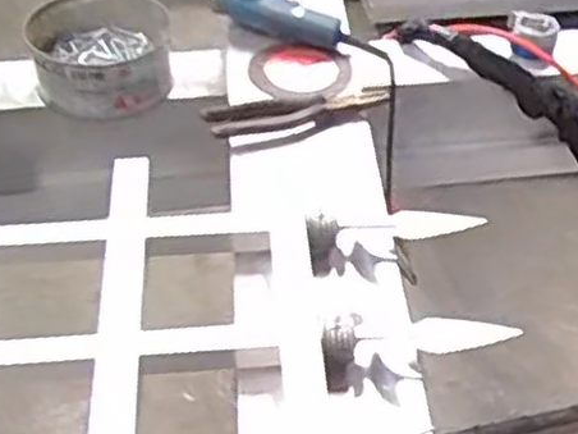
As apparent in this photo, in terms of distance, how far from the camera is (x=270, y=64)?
3.571 ft

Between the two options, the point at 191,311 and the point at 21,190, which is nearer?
the point at 191,311

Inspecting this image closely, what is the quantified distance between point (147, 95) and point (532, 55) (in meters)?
0.490

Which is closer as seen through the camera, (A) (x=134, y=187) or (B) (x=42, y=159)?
(A) (x=134, y=187)

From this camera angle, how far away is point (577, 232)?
66.84 inches

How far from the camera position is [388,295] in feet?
2.679

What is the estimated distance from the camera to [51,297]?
2.836ft

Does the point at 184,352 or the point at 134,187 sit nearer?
the point at 184,352

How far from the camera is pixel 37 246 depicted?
836mm

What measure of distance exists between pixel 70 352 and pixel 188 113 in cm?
46.8

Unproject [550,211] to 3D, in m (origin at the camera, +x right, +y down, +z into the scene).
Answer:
(0.488, -0.010, 1.709)

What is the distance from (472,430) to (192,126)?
686mm

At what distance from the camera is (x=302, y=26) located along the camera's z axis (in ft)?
3.666

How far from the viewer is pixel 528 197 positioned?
1.704 meters

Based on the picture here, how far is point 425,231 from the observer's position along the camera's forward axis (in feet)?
2.799

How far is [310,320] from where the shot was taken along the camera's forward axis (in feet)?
2.488

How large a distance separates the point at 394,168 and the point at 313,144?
234 millimetres

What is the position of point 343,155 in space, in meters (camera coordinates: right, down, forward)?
(0.060, -0.068, 1.029)

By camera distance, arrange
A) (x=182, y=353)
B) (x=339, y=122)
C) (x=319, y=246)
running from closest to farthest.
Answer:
(x=182, y=353) → (x=319, y=246) → (x=339, y=122)

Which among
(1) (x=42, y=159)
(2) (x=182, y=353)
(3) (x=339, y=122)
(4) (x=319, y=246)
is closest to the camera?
(2) (x=182, y=353)

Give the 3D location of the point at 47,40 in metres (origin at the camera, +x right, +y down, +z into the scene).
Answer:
(-0.307, -0.224, 1.212)

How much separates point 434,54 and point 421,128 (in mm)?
95

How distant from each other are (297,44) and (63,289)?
17.08 inches
